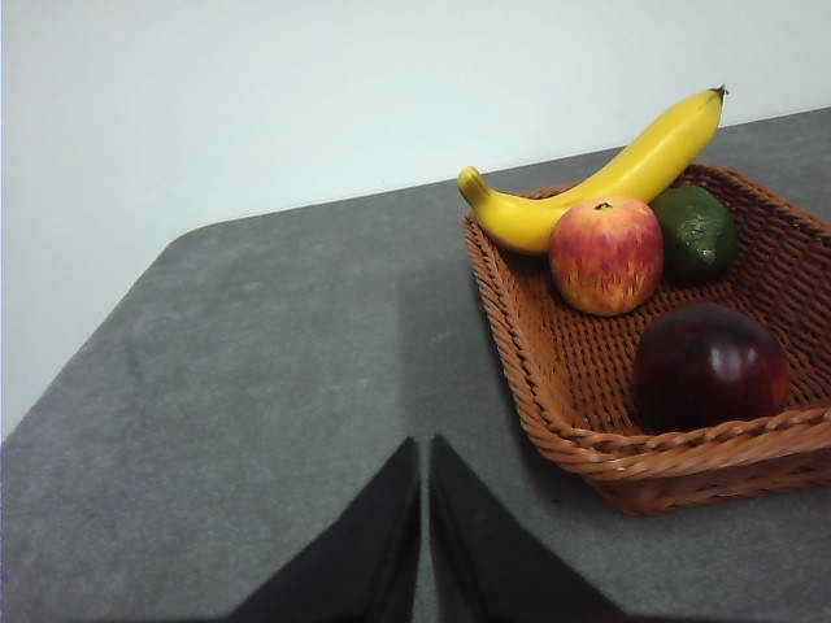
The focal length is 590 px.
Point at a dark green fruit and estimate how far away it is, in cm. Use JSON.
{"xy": [695, 232], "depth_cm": 36.8}
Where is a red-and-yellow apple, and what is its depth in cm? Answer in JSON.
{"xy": [607, 255], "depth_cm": 34.7}
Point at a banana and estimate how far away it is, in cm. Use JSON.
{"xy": [610, 175], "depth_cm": 41.4}
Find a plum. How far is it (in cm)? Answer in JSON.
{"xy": [710, 367], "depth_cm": 24.7}
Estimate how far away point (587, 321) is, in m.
0.380
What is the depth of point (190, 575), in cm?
27.4
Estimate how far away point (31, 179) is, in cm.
68.3
